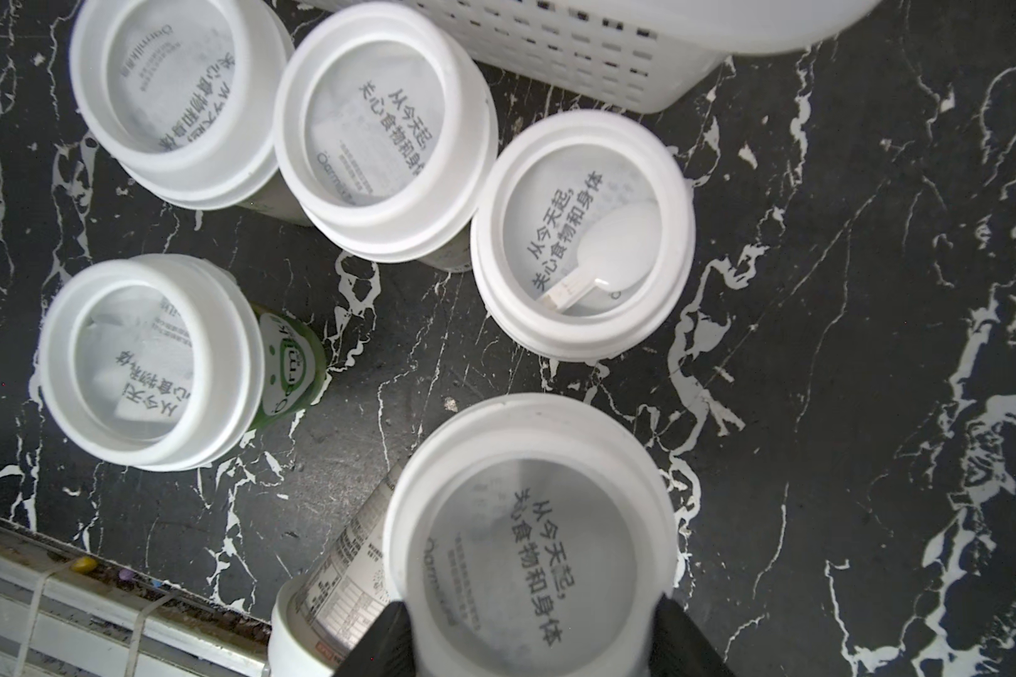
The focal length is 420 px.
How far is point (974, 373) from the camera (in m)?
0.193
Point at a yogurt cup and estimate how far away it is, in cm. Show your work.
Pixel: (385, 111)
Edge pixels: (275, 106), (495, 159)
Apparent size = √((495 - 275)² + (159 - 106)²) = 226 px
Real size ≈ 7.6 cm
Distance from the camera = focal length × real size / apparent size = 420 × 7.6 / 226 = 14.1 cm
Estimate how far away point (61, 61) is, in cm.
22.6
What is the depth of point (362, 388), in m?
0.216
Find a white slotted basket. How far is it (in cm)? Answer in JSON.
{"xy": [557, 42], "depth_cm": 15.3}
